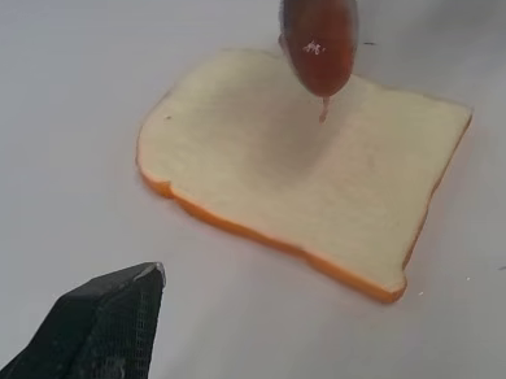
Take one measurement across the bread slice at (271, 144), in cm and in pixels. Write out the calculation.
Real size ~ 13.4 cm
Opposite edges: (159, 101), (427, 205)
Size in pixels = sqrt((427 - 159)**2 + (205 - 101)**2) = 287 px
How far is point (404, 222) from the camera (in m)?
0.20
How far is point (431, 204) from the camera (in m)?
0.22
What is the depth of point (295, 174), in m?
0.22
